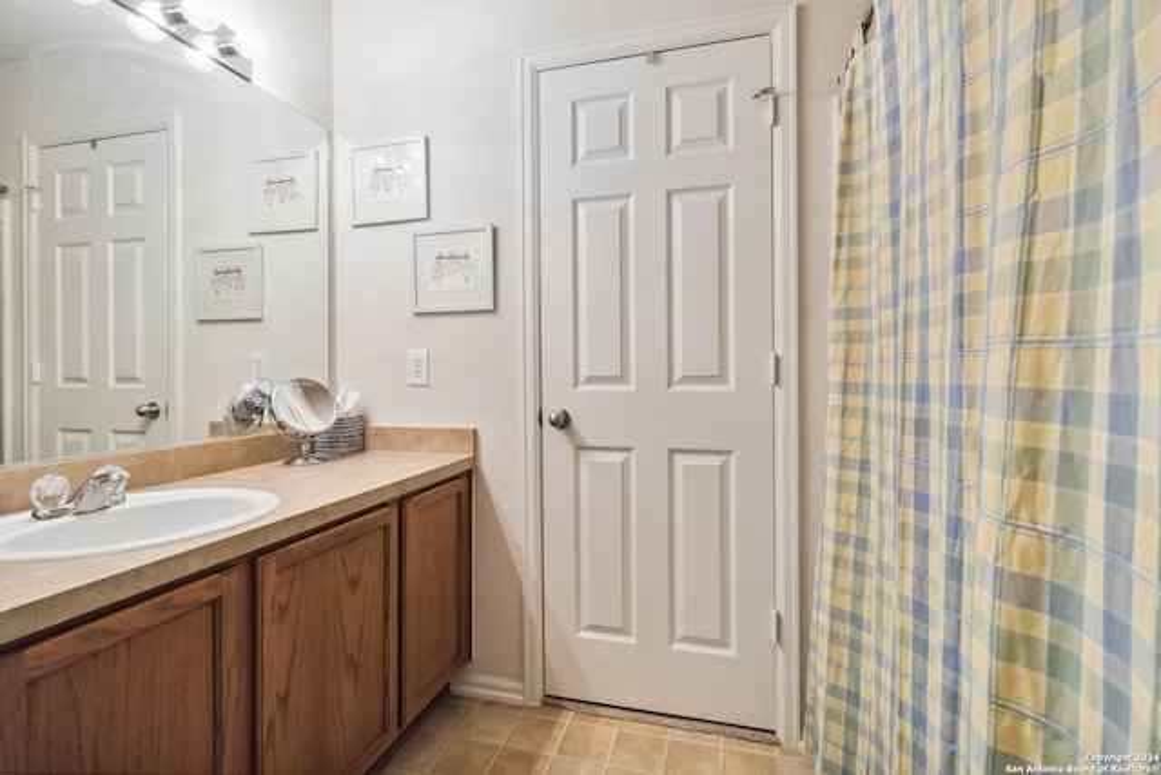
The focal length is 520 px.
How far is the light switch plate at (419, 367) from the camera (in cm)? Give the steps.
Edge pixels: (418, 348), (418, 386)
True size: about 13.9 cm
Size in pixels = 386 - 348 = 38 px
Depth = focal length * true size / size in pixels = 520 * 13.9 / 38 = 190.2 cm
